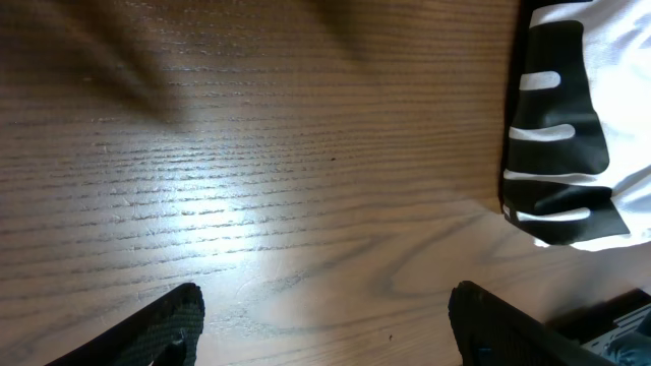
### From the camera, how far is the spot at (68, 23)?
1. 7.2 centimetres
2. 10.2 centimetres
2

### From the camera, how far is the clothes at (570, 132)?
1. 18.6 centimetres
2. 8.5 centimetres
1

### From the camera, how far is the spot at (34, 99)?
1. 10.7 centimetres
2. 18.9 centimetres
1

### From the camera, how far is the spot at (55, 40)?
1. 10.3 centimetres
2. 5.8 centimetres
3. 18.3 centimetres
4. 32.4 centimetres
1

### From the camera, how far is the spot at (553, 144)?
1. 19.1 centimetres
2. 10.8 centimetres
1

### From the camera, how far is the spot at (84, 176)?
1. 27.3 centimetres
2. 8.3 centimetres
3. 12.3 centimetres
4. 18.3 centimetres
3

